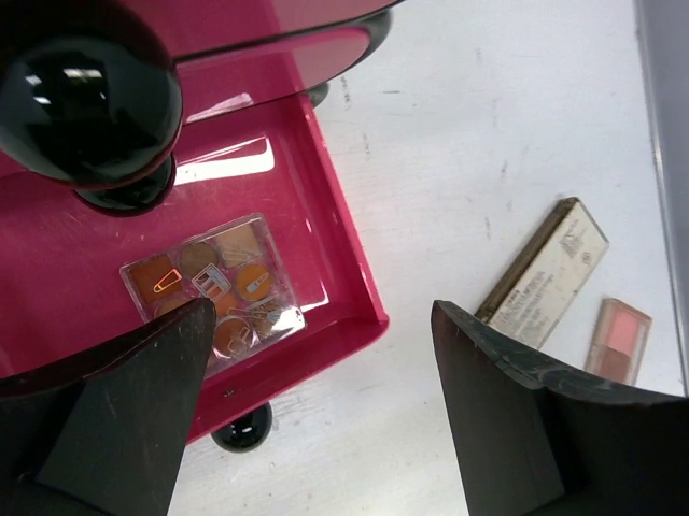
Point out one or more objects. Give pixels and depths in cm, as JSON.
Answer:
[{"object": "glossy pink drawer", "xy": [323, 226], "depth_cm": 22.2}, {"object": "white table", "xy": [484, 108], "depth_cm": 28.8}, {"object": "small pink compact", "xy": [619, 339], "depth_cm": 33.0}]

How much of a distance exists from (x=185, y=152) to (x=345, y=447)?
188 millimetres

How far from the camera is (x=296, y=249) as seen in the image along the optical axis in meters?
0.228

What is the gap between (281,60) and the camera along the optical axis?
0.402 feet

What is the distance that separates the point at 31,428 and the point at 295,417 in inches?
7.47

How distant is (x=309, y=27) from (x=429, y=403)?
234mm

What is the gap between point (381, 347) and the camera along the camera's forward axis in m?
0.260

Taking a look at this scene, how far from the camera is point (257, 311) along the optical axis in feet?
0.711

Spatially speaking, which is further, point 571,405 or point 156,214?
point 156,214

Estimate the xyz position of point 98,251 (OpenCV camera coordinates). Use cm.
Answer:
(-11.0, -0.5, 19.5)

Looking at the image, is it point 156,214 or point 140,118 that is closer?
point 140,118

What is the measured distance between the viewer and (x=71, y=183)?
0.071 meters

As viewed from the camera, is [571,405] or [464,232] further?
[464,232]

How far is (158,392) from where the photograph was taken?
106mm

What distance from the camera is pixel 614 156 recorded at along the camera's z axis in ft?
1.101

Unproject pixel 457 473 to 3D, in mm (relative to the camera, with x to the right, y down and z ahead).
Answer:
(81, 142, 282)

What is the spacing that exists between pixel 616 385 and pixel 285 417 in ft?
0.632

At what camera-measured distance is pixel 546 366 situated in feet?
0.283
